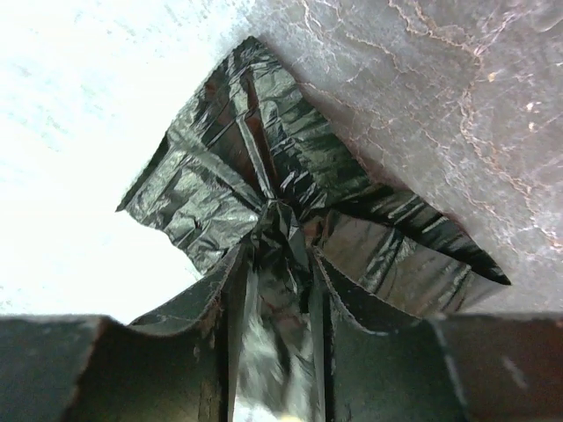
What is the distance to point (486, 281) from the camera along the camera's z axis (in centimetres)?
21.3

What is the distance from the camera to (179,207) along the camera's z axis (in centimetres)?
17.6

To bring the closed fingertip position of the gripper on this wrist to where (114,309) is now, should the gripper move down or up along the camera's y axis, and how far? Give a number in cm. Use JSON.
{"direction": "down", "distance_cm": 4.9}

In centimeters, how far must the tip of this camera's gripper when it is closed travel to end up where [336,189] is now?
4.3

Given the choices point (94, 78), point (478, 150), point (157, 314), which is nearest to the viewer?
point (157, 314)

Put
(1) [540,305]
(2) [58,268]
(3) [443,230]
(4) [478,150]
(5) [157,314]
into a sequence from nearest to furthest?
1. (5) [157,314]
2. (4) [478,150]
3. (3) [443,230]
4. (2) [58,268]
5. (1) [540,305]

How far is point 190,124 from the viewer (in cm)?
15.1

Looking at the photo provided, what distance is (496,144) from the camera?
16.5cm

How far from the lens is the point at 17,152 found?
163 mm

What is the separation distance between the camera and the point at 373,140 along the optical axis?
0.162m

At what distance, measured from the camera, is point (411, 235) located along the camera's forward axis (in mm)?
192

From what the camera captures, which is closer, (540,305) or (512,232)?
(512,232)

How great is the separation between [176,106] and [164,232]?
7.0 cm

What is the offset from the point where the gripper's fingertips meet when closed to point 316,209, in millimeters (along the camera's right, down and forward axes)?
(20, -19, 18)

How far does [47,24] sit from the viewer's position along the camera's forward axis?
13.0 cm

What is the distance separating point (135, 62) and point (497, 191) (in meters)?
0.186

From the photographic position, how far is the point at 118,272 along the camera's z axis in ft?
0.702

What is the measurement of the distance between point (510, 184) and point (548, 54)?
2.54 inches

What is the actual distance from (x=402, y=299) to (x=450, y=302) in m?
0.035

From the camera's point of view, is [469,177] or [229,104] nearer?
[229,104]

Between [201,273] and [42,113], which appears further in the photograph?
[201,273]

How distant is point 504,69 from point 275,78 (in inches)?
3.78

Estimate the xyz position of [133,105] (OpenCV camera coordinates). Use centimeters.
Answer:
(-6.4, -4.7, 15.0)

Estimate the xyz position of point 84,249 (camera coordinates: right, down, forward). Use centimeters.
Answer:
(-11.5, 2.2, 20.2)

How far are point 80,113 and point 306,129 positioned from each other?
0.100 metres

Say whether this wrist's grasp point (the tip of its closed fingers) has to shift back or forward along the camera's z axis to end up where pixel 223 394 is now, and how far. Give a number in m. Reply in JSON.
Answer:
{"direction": "back", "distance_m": 0.075}

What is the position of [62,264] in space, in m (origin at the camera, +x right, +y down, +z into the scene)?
(-0.133, 0.032, 0.209)
